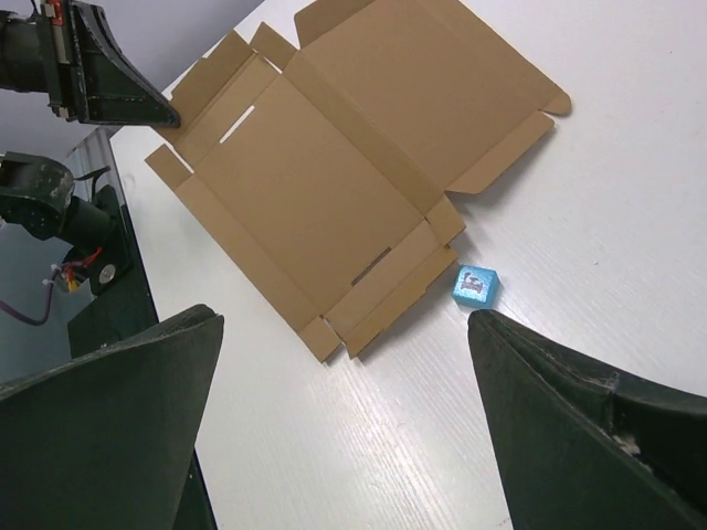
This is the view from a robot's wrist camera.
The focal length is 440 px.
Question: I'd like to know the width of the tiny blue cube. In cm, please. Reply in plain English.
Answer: Probably around 3.1 centimetres.

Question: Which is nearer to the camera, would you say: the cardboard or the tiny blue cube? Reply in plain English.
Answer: The tiny blue cube, it seems.

